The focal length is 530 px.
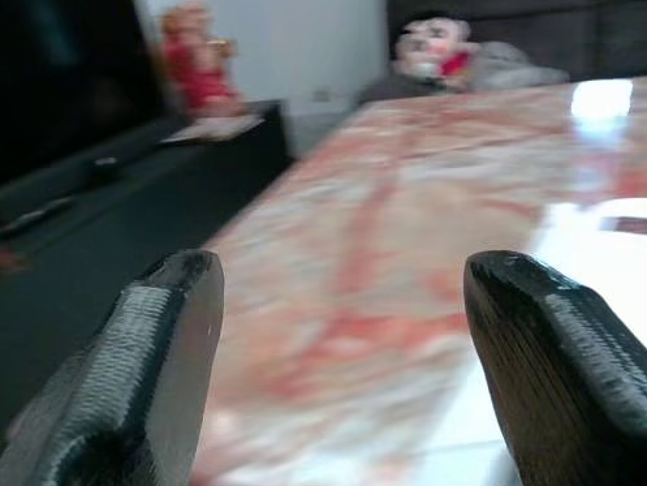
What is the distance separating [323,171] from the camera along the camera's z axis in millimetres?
691

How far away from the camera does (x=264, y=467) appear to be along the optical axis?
0.894ft

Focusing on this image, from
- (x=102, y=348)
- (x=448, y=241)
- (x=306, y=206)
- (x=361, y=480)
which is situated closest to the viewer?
(x=102, y=348)

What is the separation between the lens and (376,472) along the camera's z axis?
25.9cm

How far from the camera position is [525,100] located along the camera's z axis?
0.881 meters

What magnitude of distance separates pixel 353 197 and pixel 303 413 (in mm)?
324

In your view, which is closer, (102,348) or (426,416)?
(102,348)

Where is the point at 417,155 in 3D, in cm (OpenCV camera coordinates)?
(12.3, -11.6, 69.4)

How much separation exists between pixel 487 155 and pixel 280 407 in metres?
0.452

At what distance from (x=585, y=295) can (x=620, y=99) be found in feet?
2.903

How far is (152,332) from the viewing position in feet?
0.213

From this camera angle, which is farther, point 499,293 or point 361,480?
point 361,480

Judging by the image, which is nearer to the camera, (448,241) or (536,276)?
(536,276)

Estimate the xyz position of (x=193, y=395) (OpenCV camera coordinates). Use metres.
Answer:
(-0.019, 0.022, 0.076)

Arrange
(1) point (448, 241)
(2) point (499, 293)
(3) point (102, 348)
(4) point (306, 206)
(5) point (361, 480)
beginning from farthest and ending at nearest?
(4) point (306, 206), (1) point (448, 241), (5) point (361, 480), (2) point (499, 293), (3) point (102, 348)

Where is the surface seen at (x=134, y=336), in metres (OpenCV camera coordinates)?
(-0.023, 0.011, 0.064)

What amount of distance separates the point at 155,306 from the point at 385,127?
834mm

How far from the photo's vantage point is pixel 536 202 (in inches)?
19.54

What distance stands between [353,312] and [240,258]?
15.4 centimetres

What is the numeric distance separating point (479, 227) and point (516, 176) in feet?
0.415

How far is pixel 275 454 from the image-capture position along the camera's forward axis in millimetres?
279

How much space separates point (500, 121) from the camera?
31.43 inches

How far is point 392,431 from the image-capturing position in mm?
280
